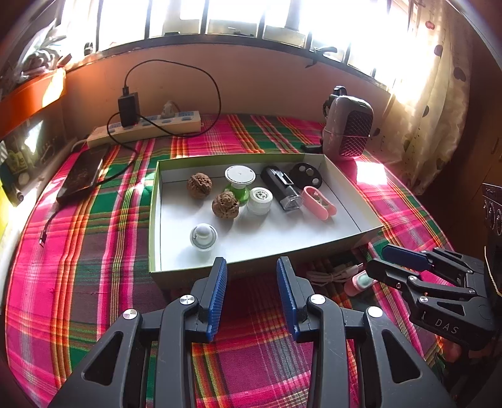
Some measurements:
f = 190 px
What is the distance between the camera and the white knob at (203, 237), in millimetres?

Its depth is about 170 millimetres.

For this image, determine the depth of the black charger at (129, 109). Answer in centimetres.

Estimated at 28.7 centimetres.

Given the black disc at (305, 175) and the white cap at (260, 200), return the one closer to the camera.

The white cap is the nearer one.

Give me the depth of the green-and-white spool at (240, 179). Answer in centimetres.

Approximately 20.6 centimetres.

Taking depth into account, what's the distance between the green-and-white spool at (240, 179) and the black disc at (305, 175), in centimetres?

Approximately 9.8 centimetres.

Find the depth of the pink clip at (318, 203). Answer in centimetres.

22.0 centimetres.

